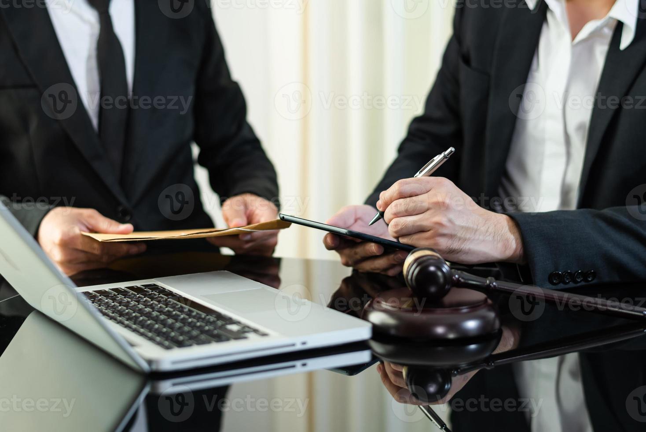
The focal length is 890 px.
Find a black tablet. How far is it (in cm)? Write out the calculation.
Pixel: (347, 232)
Endpoints: (278, 216), (414, 248)
Size in pixels = √((414 - 278)² + (248 - 216)²) = 140 px
Physical size ≈ 16.2 cm
Depth = focal length × physical size / size in pixels = 890 × 16.2 / 140 = 103.0 cm
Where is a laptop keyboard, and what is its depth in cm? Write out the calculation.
Pixel: (167, 317)
Endpoints: (86, 296), (267, 335)
Size in pixels = √((267 - 86)² + (335 - 296)²) = 185 px
Physical size ≈ 18.7 cm
Depth = focal length × physical size / size in pixels = 890 × 18.7 / 185 = 90.0 cm
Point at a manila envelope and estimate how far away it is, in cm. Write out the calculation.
Pixel: (187, 232)
Endpoints: (85, 235), (290, 223)
Size in pixels = √((290 - 85)² + (235 - 223)²) = 205 px
Physical size ≈ 25.2 cm
Depth = focal length × physical size / size in pixels = 890 × 25.2 / 205 = 109.4 cm
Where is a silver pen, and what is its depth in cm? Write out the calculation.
Pixel: (424, 173)
Endpoints: (368, 224), (452, 147)
Size in pixels = √((452 - 368)² + (224 - 147)²) = 114 px
Physical size ≈ 14.9 cm
Depth = focal length × physical size / size in pixels = 890 × 14.9 / 114 = 116.3 cm
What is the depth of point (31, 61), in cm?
158.3
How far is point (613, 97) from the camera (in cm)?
136.9
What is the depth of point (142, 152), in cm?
172.7
